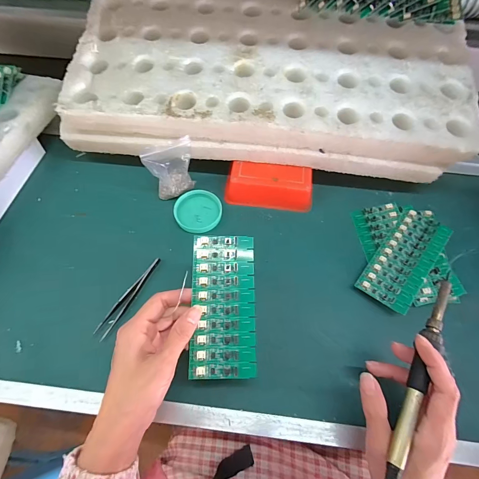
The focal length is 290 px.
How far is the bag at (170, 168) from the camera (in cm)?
41.2
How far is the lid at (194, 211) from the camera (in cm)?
42.6
